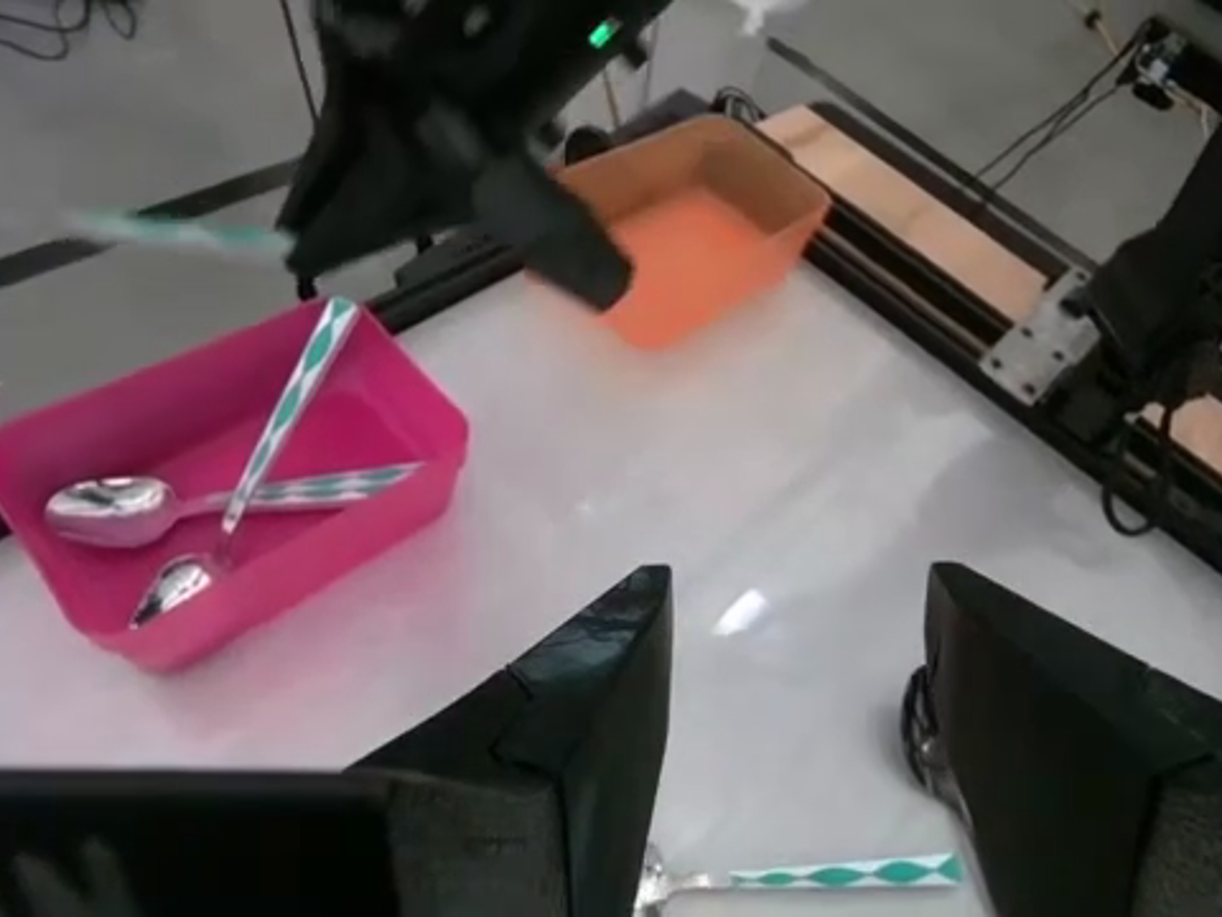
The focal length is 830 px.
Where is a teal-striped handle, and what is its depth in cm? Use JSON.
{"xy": [337, 319], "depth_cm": 43.8}
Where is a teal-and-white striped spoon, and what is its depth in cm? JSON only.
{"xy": [902, 874], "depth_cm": 40.6}
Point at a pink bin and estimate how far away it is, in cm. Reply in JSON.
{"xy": [166, 424], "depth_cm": 42.0}
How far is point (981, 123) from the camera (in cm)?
261.3
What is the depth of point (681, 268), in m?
0.621
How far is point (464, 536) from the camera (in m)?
0.460
